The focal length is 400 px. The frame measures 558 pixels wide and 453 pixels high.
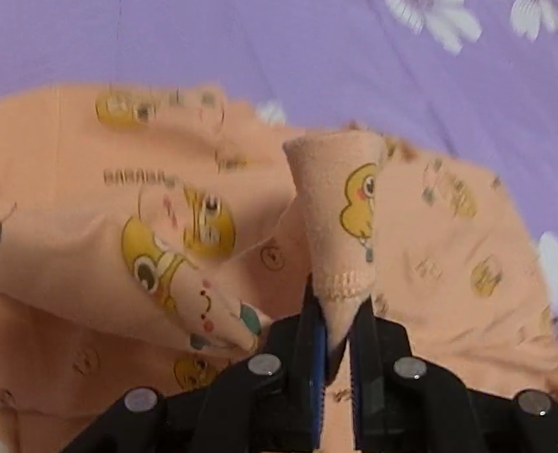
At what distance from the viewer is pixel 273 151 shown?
21.8 centimetres

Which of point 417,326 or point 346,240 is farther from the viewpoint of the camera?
point 417,326

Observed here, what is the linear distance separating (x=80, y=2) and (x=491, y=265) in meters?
0.338

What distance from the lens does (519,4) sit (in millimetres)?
533

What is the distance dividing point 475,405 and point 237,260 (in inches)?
5.24

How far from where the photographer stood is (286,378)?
0.260ft

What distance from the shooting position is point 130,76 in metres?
0.222

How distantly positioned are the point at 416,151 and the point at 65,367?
0.250m

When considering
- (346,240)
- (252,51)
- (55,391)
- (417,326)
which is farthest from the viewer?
(252,51)

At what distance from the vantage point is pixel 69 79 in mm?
204

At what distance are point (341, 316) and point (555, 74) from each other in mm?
704

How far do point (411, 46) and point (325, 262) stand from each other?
0.349 metres

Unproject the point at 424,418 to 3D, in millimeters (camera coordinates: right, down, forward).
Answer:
(25, 36, 64)

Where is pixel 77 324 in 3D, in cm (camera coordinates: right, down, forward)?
(-8.4, 4.1, 14.7)

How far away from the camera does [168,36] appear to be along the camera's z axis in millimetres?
248

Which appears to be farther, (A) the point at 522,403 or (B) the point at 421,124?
(B) the point at 421,124

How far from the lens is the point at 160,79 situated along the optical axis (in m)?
0.228

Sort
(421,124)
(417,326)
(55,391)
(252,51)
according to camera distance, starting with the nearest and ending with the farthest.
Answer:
(55,391) → (417,326) → (252,51) → (421,124)

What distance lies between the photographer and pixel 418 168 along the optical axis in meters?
0.255

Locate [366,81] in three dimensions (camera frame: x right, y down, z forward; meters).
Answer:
(0.070, -0.118, 0.307)

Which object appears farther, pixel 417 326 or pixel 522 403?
pixel 417 326

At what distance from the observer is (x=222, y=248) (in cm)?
18.5

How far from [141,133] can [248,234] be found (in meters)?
0.076
